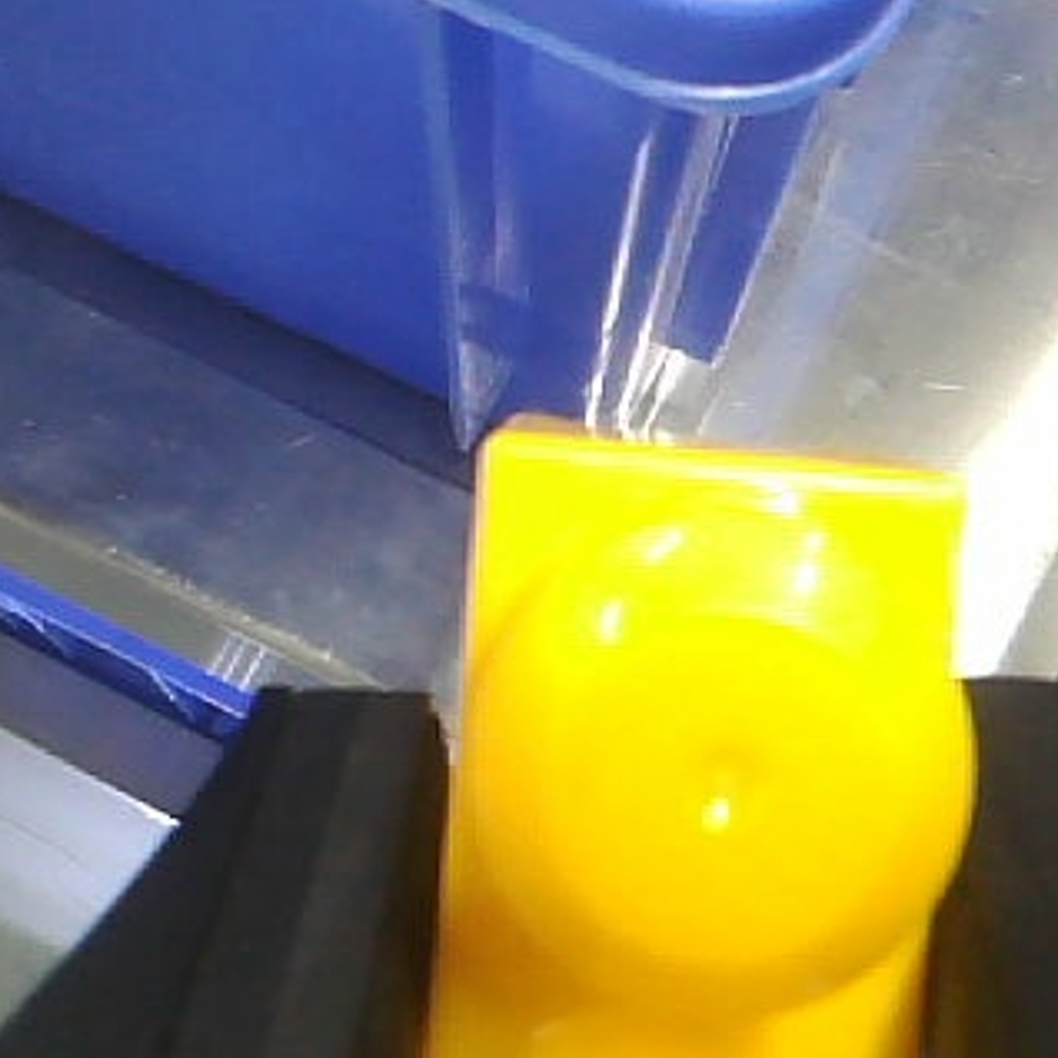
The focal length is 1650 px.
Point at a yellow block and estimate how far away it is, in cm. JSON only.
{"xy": [710, 820], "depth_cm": 9.9}
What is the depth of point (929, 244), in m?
0.326
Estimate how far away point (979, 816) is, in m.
0.107
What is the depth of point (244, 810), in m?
0.096
